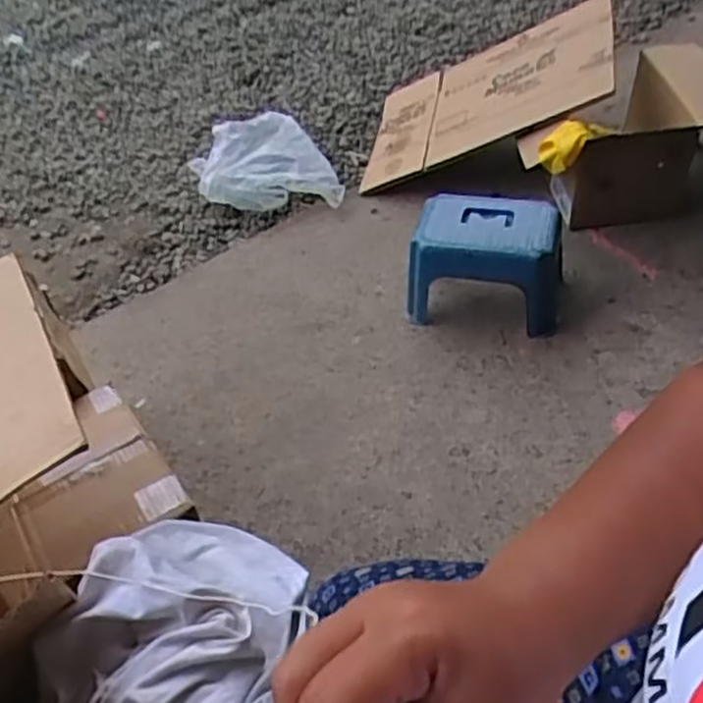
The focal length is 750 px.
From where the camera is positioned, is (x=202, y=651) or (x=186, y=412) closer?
(x=202, y=651)

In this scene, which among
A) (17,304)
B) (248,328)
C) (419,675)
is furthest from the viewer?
(248,328)

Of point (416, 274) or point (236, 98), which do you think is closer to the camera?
point (416, 274)

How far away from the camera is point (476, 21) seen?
2426 millimetres

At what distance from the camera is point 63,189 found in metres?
1.955

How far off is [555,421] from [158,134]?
139.1cm

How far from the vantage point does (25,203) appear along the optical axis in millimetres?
1922

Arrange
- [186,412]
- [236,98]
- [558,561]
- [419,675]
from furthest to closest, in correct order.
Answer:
[236,98] > [186,412] > [558,561] > [419,675]

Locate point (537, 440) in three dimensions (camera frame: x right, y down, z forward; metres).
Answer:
(0.316, 0.151, 1.279)

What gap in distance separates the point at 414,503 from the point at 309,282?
611 millimetres

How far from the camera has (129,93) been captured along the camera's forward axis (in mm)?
2271

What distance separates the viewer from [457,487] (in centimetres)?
122.6

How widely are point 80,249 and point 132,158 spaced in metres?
0.357

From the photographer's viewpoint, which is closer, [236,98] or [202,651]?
[202,651]

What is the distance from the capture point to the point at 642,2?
248.0 centimetres

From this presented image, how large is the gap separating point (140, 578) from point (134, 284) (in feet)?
3.894

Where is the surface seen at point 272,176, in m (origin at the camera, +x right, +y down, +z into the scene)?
(-0.190, -0.421, 1.806)

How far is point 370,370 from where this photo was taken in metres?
1.438

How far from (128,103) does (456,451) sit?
1.552 metres

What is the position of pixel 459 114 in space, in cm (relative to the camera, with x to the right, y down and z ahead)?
(26.3, -57.4, 182.1)

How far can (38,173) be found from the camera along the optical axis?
2.010 meters

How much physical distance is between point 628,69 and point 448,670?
2105 millimetres

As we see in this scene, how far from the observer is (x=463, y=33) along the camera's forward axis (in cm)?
235.6
